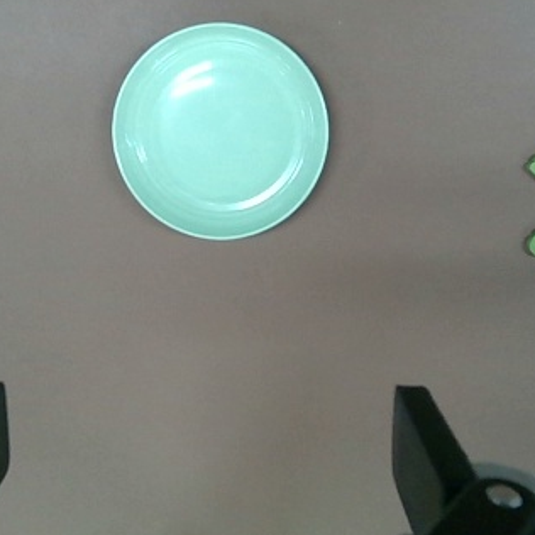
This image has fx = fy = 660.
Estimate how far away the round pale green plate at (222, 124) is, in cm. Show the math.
True size ≈ 19.9 cm
Edge pixels: (144, 55), (296, 207)
Size in pixels = sqrt((296 - 144)^2 + (207 - 55)^2) = 215 px
Depth = focal length * true size / size in pixels = 660 * 19.9 / 215 = 61.1 cm
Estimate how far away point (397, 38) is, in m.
0.609
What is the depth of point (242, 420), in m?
0.665
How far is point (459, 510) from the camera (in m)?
0.103
